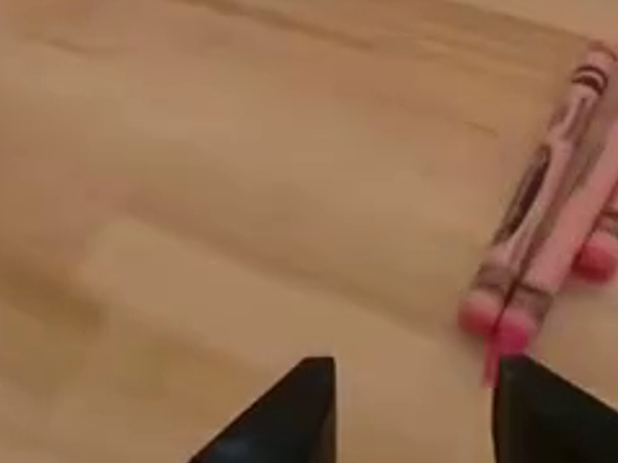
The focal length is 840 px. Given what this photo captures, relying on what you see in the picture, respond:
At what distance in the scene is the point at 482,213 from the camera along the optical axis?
201 millimetres

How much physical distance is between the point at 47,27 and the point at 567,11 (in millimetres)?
146

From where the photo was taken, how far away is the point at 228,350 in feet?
0.634

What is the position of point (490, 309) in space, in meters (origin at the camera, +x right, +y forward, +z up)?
(0.041, 0.187, -0.017)

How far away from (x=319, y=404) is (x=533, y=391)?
0.077 ft

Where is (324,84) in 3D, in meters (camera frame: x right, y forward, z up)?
(0.004, 0.223, 0.039)

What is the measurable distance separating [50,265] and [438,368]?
9.7 cm

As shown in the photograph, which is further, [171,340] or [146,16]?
[146,16]

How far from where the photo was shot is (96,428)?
0.189m

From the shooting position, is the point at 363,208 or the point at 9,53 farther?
the point at 9,53

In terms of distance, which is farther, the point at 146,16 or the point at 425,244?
the point at 146,16

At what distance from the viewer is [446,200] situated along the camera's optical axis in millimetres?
204

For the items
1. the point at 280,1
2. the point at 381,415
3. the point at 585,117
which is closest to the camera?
the point at 381,415

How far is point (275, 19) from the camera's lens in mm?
235

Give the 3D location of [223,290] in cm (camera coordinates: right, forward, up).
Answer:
(-2.0, 20.0, -1.4)

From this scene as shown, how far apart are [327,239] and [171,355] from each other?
0.045m

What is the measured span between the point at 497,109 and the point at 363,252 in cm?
5.2

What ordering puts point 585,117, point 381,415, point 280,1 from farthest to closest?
point 280,1
point 585,117
point 381,415

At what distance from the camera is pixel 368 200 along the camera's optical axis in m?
0.206

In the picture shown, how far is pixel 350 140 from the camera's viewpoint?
0.214 meters

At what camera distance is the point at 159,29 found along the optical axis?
23.8 centimetres

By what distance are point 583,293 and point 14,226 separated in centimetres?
14.0

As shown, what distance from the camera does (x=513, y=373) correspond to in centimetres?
9.6
